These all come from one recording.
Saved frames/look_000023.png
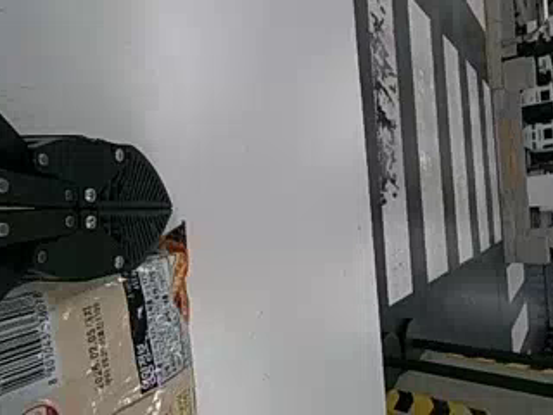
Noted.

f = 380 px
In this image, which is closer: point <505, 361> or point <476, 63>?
That would be point <505, 361>.
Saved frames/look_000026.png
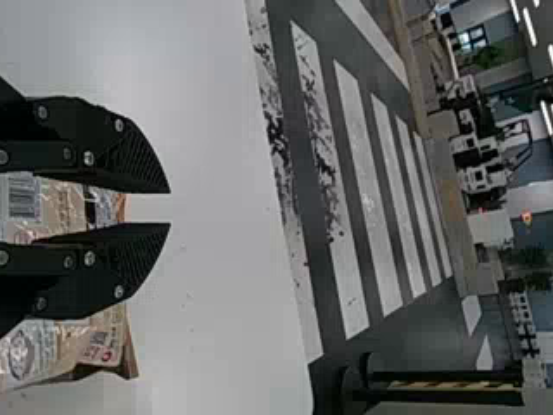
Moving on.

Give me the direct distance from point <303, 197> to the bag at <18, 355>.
I'd say 6.9 feet.
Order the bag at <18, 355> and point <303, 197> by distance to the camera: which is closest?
That would be the bag at <18, 355>.
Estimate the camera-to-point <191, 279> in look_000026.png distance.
Depth: 1.4 feet.
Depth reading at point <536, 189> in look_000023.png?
Looks like 23.3 feet.
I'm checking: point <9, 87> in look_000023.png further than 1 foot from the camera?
No.
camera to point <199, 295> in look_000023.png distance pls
Maybe 0.9 feet.
